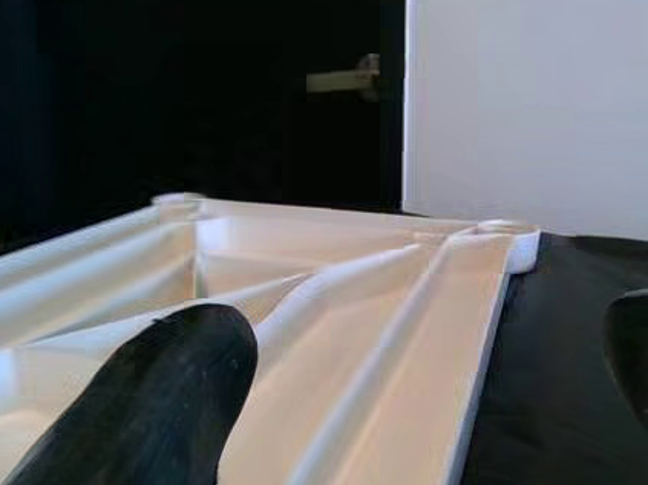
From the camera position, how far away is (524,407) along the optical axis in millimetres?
277

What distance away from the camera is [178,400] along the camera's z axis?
0.243ft

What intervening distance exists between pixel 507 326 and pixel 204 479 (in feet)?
1.06

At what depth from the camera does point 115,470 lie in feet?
0.21

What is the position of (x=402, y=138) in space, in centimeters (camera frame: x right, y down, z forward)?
(9.8, -12.8, 75.7)

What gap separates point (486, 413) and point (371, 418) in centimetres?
5.9

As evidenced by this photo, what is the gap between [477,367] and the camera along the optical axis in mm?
287

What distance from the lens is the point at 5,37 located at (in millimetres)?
953

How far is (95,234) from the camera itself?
47.4 cm

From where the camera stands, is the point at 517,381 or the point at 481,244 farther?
the point at 481,244

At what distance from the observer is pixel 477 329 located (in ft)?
1.08

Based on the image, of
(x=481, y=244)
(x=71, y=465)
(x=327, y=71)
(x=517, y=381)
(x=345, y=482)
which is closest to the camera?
(x=71, y=465)

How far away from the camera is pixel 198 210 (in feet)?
1.81

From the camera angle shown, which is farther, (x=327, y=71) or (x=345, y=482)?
(x=327, y=71)

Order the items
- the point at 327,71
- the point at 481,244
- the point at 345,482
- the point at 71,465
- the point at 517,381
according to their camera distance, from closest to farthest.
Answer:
1. the point at 71,465
2. the point at 345,482
3. the point at 517,381
4. the point at 481,244
5. the point at 327,71

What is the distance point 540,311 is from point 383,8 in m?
0.47

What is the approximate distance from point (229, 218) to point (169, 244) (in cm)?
5.4

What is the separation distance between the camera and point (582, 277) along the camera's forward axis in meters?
0.46

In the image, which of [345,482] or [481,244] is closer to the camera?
[345,482]

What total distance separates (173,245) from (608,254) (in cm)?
36.6

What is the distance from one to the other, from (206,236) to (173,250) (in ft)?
0.10

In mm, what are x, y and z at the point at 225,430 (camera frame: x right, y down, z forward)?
(-14, 27, 90)

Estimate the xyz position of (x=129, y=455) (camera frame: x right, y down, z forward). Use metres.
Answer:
(-0.020, 0.022, 0.065)
